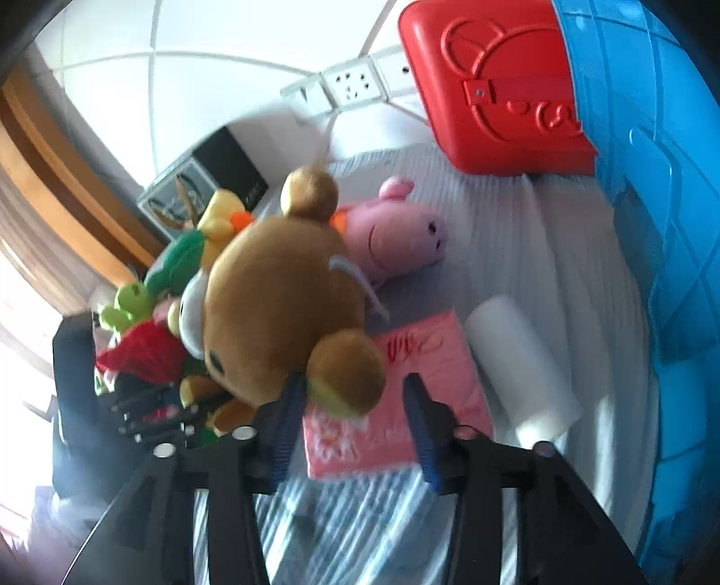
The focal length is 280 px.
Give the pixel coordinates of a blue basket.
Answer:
[665,224]

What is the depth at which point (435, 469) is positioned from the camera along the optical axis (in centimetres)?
6.6

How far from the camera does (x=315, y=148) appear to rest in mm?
451

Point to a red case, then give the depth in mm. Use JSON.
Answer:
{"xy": [490, 90], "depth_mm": 181}

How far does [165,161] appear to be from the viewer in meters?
0.495

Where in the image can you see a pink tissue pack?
(431, 383)

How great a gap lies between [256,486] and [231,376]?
0.243 feet

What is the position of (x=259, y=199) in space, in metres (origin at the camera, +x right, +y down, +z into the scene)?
(-0.196, -0.221, 0.517)

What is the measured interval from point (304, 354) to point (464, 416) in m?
0.090

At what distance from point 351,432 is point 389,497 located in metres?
0.066

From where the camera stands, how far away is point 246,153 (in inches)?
18.54

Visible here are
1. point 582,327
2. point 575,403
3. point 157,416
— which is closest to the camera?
point 575,403

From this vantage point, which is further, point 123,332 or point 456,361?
point 123,332

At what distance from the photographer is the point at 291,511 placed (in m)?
0.178

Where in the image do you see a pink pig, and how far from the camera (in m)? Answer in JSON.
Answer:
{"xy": [396, 238], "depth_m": 0.199}

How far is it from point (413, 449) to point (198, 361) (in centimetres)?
21.4

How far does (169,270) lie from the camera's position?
29.9 centimetres

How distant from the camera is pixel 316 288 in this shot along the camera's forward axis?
0.429 feet

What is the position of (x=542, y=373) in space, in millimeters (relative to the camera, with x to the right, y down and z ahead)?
(108, 39, 130)

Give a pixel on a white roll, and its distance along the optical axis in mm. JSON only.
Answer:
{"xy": [522, 368], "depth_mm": 136}

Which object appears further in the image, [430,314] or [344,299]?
[430,314]

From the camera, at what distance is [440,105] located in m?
0.221
